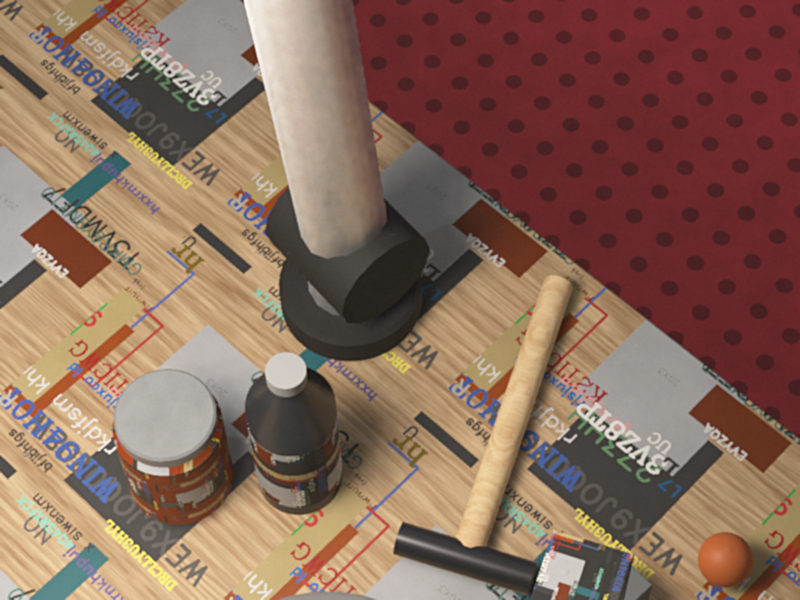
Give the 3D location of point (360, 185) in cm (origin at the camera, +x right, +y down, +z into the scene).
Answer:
(-2.9, -8.5, 146.6)

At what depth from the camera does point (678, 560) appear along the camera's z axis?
1561 millimetres

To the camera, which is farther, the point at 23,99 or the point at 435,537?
the point at 23,99

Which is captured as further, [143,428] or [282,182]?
[282,182]

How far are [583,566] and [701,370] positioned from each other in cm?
40.9

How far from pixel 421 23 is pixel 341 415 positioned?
4.196 feet

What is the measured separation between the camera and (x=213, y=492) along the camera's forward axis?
1553 millimetres

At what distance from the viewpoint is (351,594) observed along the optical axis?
1.535 metres

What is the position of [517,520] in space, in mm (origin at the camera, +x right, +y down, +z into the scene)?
(94, 176, 1580)

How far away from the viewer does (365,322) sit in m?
1.631

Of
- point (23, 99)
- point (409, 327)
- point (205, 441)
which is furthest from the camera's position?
point (23, 99)

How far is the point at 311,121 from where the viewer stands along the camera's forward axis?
1370 mm

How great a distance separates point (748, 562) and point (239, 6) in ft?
2.315

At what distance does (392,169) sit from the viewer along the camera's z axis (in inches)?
68.78

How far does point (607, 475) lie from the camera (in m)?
1.598

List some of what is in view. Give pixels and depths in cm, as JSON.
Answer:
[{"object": "hammer", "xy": [496, 465], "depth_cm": 157.6}, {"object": "bottle", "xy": [294, 436], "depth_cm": 147.0}]

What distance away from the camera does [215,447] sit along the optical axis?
1.505m

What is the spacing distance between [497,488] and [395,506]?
8.4 cm
